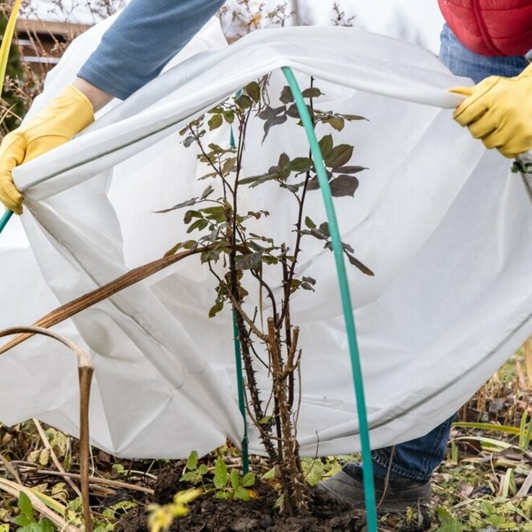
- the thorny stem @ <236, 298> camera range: 2.1 m
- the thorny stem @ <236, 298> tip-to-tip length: 0.7 m
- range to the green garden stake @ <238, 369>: 2.3 m
